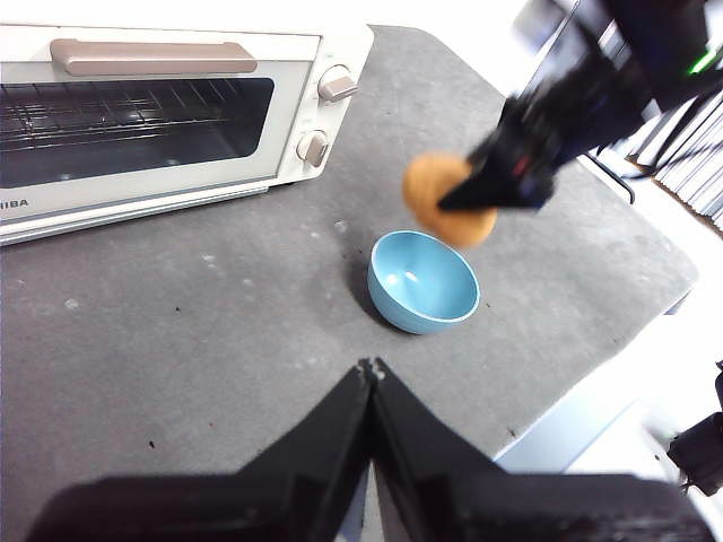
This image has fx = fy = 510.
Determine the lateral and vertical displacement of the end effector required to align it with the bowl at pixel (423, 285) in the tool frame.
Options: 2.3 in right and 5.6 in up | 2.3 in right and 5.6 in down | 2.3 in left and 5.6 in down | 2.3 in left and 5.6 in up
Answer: 2.3 in right and 5.6 in down
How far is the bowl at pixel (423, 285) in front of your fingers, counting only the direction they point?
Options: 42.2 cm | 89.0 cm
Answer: 42.2 cm
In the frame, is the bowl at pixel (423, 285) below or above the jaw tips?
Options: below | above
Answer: above
